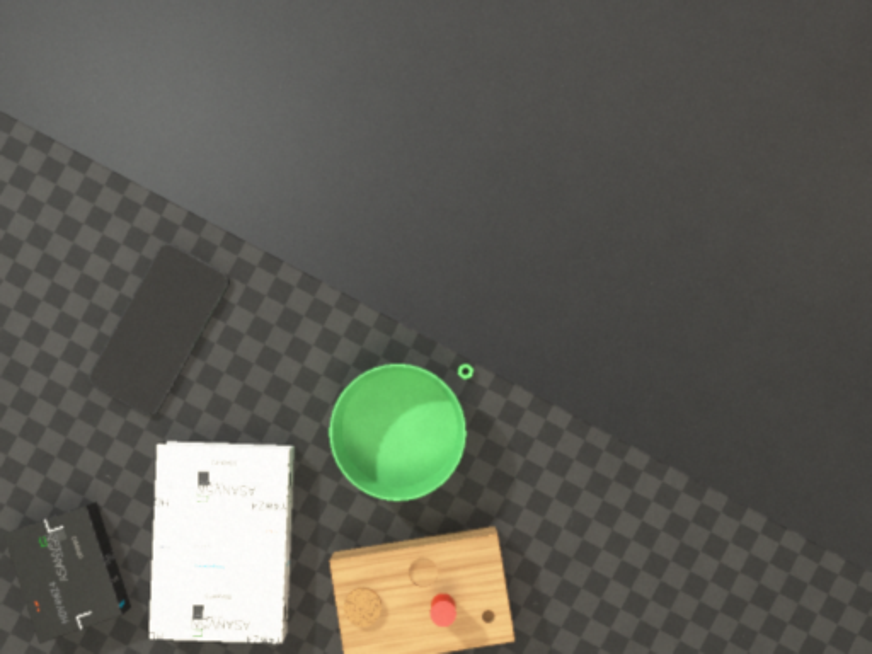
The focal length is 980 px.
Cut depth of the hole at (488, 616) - 0.4 inches
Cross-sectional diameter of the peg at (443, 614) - 0.9 inches
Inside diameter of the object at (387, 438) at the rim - 4.8 inches
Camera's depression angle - 88°
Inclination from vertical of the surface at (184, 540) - 90°
